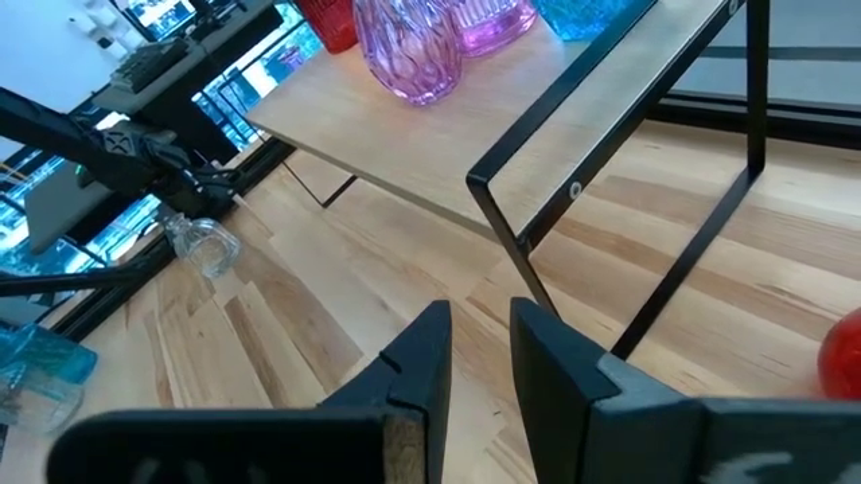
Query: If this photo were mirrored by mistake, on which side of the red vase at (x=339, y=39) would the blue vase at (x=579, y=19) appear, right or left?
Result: left
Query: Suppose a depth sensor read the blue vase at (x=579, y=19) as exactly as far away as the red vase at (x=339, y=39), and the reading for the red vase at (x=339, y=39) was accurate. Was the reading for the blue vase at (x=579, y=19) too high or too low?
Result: too high
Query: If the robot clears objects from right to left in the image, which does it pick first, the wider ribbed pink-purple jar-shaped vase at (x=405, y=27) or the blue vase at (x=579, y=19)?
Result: the blue vase
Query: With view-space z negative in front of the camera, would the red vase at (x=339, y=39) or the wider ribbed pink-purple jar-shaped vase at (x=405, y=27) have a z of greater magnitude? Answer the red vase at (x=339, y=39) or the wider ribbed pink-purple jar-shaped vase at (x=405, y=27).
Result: the red vase
